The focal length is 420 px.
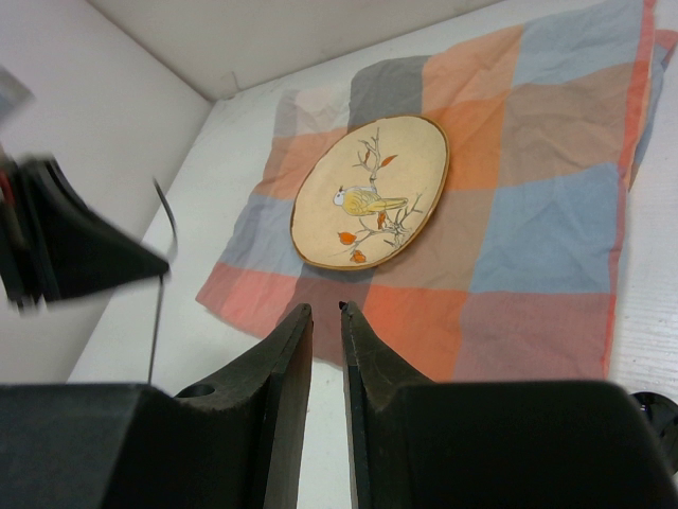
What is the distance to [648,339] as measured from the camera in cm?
25.9

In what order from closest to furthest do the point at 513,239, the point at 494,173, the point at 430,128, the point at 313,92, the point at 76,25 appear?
the point at 513,239 < the point at 494,173 < the point at 430,128 < the point at 313,92 < the point at 76,25

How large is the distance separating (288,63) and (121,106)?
0.335 metres

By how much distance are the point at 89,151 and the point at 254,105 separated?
311 mm

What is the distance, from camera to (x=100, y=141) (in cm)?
76.5

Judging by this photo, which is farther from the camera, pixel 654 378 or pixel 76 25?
pixel 76 25

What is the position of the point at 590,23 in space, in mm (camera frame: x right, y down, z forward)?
(221, -207, 366)

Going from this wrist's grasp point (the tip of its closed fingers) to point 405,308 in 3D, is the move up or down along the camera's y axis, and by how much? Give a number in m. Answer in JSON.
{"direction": "down", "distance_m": 0.025}

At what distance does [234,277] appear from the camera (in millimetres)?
539

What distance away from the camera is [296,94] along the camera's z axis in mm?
593

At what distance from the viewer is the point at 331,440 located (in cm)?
36.0

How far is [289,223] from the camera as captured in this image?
19.85 inches

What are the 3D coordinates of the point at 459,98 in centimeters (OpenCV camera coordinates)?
(12.2, -16.4, 42.9)

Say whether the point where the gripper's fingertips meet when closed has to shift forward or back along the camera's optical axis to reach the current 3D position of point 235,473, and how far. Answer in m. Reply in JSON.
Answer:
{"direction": "back", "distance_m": 0.093}

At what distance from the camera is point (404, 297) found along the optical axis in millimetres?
372

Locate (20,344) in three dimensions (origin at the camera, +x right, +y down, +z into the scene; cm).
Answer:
(-53.9, 14.5, 69.5)

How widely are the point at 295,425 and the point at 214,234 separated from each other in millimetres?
580

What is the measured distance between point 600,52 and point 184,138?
2.523 ft

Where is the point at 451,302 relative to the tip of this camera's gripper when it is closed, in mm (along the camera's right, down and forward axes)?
(95, 17, 191)

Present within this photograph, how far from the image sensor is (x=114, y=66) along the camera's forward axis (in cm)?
77.6

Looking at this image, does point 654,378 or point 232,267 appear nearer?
point 654,378

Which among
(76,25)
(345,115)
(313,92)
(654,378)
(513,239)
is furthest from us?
(76,25)

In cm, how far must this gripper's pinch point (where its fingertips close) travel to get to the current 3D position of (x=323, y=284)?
29.2

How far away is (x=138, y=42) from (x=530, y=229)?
825 mm

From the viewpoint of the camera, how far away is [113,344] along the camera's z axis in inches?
26.64

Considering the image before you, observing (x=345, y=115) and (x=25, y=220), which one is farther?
(x=345, y=115)

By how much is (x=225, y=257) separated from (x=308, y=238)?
15.3cm
